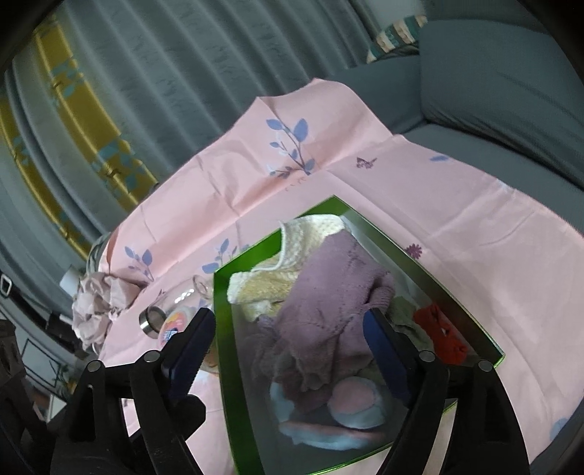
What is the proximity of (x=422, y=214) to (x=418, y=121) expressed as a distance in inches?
18.54

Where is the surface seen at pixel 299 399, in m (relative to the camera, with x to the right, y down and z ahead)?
(0.006, 0.100, 0.128)

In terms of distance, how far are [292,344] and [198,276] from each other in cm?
30.5

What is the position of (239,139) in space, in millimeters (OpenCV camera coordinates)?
(-137, -304, 554)

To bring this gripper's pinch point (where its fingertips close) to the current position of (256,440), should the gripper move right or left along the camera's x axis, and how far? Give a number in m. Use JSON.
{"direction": "left", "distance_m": 0.031}

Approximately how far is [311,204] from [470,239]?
301 millimetres

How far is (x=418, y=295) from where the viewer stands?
0.20m

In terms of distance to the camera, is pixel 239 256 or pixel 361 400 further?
pixel 239 256

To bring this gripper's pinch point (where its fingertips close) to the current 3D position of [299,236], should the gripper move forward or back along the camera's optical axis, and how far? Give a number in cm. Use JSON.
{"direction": "forward", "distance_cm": 7.1}

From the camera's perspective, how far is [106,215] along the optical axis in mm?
870

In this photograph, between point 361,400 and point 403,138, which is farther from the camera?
point 403,138

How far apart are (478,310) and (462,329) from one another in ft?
0.24

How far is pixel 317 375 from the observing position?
0.13 m

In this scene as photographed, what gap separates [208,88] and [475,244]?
1.07 meters

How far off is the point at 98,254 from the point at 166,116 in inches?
25.99

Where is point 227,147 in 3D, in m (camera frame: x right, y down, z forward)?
(-0.173, -0.285, 0.561)

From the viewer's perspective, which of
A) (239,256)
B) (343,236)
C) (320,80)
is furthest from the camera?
(320,80)

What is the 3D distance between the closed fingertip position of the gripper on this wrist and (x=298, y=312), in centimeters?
3.0

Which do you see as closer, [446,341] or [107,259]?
[446,341]

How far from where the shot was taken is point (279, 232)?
30.2cm

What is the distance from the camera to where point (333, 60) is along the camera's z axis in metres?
0.82

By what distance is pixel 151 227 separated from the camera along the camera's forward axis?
586 millimetres

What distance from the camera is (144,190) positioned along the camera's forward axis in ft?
2.99

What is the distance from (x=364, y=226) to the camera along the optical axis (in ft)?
0.82

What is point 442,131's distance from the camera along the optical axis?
44.4cm

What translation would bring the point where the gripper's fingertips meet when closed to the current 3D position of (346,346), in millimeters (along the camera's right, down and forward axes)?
(37, 28, 9)

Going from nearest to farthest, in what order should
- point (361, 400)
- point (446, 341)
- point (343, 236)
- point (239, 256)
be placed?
point (361, 400)
point (446, 341)
point (343, 236)
point (239, 256)
